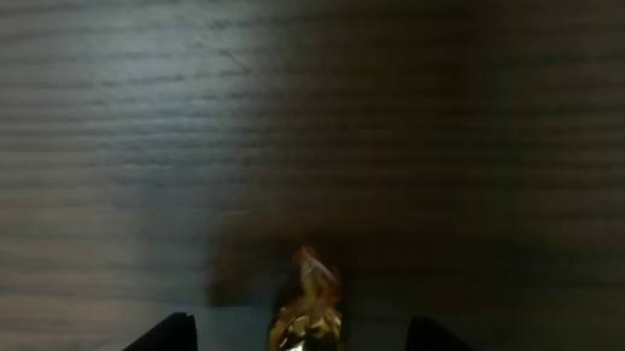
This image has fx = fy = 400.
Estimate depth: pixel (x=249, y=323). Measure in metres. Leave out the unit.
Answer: 0.106
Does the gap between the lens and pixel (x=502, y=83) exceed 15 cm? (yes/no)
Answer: No.
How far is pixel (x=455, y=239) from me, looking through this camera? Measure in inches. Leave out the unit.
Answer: 3.9
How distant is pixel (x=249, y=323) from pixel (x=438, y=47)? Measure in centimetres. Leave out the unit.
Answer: 8.5
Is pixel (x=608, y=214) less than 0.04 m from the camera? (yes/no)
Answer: No.
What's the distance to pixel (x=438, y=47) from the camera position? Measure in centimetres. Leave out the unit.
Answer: 9.0
